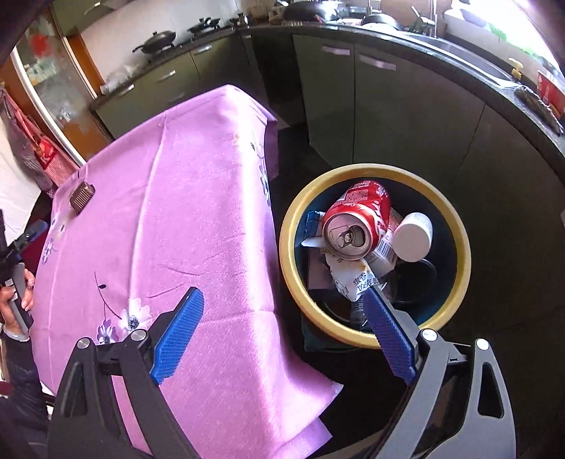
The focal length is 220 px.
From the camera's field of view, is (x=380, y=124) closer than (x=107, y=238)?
No

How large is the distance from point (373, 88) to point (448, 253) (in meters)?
0.511

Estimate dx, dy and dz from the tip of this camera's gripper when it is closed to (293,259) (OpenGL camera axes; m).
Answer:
(0.013, 0.009, -0.101)

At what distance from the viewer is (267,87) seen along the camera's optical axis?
1.296 metres

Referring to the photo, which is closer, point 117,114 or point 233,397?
point 233,397

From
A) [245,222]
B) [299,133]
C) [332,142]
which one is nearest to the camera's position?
[245,222]

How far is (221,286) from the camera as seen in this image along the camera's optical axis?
17.6 cm

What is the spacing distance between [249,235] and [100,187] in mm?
373

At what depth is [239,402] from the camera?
4.92 inches

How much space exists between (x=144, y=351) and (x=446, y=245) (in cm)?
31.0

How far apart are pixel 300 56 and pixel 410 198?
82.3 centimetres

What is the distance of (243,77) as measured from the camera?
1430mm

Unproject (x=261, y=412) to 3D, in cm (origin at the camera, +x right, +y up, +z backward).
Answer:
(-1.4, -13.2, -11.9)

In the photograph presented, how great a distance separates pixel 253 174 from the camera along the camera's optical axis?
0.250 m

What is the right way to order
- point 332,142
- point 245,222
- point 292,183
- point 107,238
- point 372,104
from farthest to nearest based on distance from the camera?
point 292,183 → point 332,142 → point 372,104 → point 107,238 → point 245,222

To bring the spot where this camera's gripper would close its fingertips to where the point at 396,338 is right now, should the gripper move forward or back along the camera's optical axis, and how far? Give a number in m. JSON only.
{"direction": "back", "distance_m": 0.057}

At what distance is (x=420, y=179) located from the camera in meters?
0.246

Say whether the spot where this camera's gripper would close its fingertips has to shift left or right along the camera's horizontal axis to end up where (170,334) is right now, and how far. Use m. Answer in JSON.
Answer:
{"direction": "left", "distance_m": 0.046}

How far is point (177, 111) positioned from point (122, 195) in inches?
8.04

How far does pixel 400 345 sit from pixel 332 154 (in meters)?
1.031

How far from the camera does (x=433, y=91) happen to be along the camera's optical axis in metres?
0.299

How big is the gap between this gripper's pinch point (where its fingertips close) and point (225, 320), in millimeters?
64

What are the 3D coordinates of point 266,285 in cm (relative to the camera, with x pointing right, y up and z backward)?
(-1.2, -4.5, -18.7)

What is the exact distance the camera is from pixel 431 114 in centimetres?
34.7

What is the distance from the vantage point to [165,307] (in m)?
0.175

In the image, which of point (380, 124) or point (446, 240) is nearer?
point (446, 240)

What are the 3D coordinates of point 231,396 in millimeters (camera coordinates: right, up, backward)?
(-38, -124, -128)
